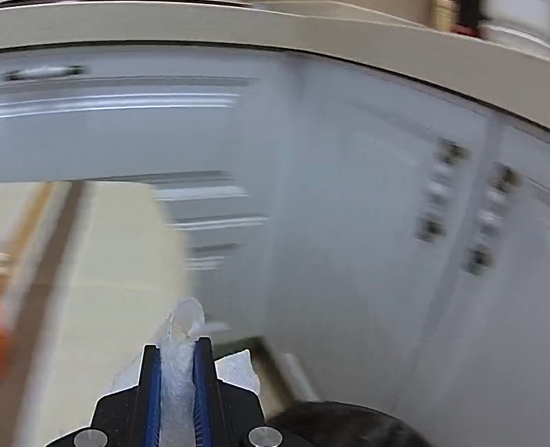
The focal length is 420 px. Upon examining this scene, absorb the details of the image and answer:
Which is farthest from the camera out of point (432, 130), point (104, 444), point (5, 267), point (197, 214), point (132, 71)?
point (197, 214)

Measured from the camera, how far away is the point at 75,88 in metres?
0.55

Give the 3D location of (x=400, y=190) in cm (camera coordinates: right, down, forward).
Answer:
(16.6, -4.4, 53.9)

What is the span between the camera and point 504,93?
349 millimetres

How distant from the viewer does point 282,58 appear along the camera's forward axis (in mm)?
688

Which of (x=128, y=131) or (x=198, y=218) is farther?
(x=198, y=218)

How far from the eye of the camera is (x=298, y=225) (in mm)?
785

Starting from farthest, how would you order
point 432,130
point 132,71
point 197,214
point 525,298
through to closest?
point 197,214 → point 132,71 → point 432,130 → point 525,298

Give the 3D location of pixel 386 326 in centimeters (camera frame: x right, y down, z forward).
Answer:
(16.3, 14.3, 57.9)

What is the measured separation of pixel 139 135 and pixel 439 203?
0.45 meters

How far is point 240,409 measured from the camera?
90 mm

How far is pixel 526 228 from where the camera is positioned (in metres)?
0.37

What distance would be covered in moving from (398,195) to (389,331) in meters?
0.19

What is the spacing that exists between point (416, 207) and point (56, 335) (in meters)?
0.43

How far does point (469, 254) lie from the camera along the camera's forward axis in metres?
0.44

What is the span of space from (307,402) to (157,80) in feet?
1.67

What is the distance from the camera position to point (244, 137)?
2.378ft

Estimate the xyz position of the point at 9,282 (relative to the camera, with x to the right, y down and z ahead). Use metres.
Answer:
(-0.195, 0.043, 0.267)

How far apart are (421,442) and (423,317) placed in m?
0.16

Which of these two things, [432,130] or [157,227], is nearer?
[157,227]

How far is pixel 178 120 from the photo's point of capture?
65.4cm

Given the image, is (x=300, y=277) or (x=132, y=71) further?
(x=300, y=277)

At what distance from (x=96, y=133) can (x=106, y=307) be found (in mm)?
418
